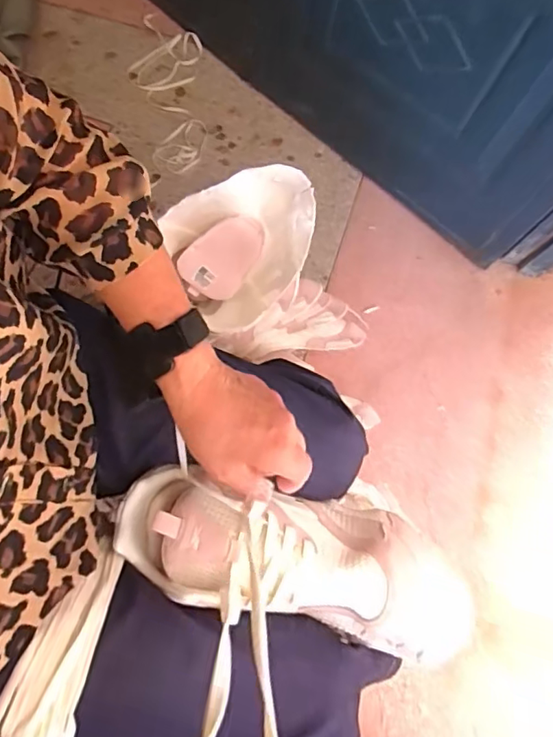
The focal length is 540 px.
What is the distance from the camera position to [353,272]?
1029mm

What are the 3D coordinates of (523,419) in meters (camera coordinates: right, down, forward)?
(0.403, 0.069, 1.005)

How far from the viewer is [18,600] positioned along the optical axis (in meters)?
0.381

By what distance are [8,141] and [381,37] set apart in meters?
0.727

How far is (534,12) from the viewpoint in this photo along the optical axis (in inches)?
24.81

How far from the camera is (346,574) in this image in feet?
1.472

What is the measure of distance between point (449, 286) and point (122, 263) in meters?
0.837

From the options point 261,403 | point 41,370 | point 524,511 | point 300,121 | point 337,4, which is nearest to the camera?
point 41,370

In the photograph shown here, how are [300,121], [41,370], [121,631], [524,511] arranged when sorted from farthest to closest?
[300,121] > [524,511] > [121,631] > [41,370]

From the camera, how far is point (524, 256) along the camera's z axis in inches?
39.99

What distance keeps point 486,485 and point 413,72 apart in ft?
2.179

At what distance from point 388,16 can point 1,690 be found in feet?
2.954

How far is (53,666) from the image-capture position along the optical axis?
405mm

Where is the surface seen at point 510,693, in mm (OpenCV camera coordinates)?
(304, 423, 888)

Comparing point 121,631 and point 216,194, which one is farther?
point 216,194

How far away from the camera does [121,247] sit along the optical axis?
321mm

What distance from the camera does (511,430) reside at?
99.5cm

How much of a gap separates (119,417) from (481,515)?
27.12 inches

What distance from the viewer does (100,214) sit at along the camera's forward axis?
311 mm

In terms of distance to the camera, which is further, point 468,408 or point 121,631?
point 468,408

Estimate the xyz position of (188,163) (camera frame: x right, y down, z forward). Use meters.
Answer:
(-0.182, -0.426, 1.031)

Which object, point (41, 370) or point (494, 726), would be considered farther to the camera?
point (494, 726)
